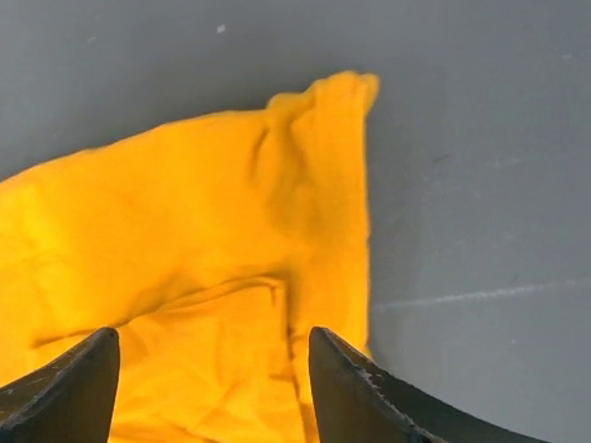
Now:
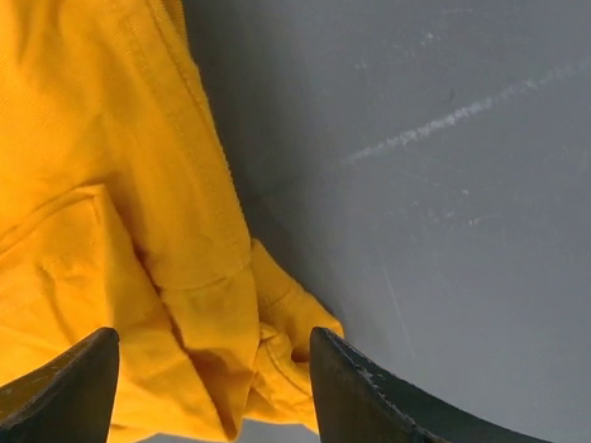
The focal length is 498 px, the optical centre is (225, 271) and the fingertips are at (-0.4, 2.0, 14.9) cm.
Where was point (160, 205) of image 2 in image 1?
[314, 302]
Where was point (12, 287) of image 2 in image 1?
[197, 330]
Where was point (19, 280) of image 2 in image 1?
[203, 326]
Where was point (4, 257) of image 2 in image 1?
[193, 308]
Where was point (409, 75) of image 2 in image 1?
[491, 257]
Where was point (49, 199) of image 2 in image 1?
[235, 278]
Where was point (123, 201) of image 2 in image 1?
[289, 294]
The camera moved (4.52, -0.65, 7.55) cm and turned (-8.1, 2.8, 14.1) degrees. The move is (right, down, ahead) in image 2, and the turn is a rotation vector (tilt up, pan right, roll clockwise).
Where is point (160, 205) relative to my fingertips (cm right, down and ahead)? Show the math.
Match in image 1: (314, 302)
Lens distortion: small
Without the rotation = (314, 302) rotated by (8.1, -2.8, -14.1) degrees = (286, 213)
Parallax in x = 286 - 160 = 126 px
Pixels from centre = 286 - 225 = 61 px
Depth = (focal length · move right - pixels from centre · move ahead) / parallax = (498 · 4.52 - 61 · 7.55) / 126 = (2250.96 - 460.55) / 126 = 1790.41 / 126 = 14.2 cm
Right of the camera = (x - centre x) · depth / focal length = (160 - 225) · 14.2 / 498 = -1.9 cm
Down from the camera = (y - centre y) · depth / focal length = (205 - 271) · 14.2 / 498 = -1.9 cm
Offset = (right, down, depth) - fingertips = (-1.9, -1.9, 14.2) - (-0.4, 2.0, 14.9) = (-1.5, -3.9, -0.7) cm
Is that point where the fingertips would close? no
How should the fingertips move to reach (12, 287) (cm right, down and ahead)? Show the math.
Match in image 1: (197, 330)
Lens distortion: small
Without the rotation = (197, 330) rotated by (8.1, -2.8, -14.1) degrees = (180, 268)
Parallax in x = 180 - 12 = 168 px
Pixels from centre = 180 - 225 = -45 px
Depth = (focal length · move right - pixels from centre · move ahead) / parallax = (498 · 4.52 - (-45) · 7.55) / 168 = (2250.96 - (-339.75)) / 168 = 2590.71 / 168 = 15.4 cm
Right of the camera = (x - centre x) · depth / focal length = (12 - 225) · 15.4 / 498 = -6.6 cm
Down from the camera = (y - centre y) · depth / focal length = (287 - 271) · 15.4 / 498 = 0.5 cm
Offset = (right, down, depth) - fingertips = (-6.6, 0.5, 15.4) - (-0.4, 2.0, 14.9) = (-6.2, -1.5, 0.5) cm
Is that point where the fingertips would close? no
